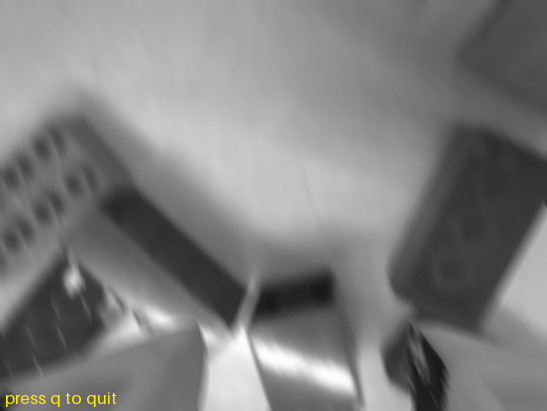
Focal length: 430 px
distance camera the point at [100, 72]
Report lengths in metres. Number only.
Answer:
0.164
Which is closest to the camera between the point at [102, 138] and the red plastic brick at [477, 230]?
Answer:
red plastic brick at [477, 230]
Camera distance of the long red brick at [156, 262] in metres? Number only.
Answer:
0.144
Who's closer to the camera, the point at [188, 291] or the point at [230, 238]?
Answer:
point at [188, 291]
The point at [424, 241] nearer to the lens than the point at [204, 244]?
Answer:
Yep
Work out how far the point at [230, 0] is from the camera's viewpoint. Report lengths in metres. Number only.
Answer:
0.152
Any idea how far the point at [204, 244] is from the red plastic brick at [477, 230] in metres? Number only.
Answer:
0.100
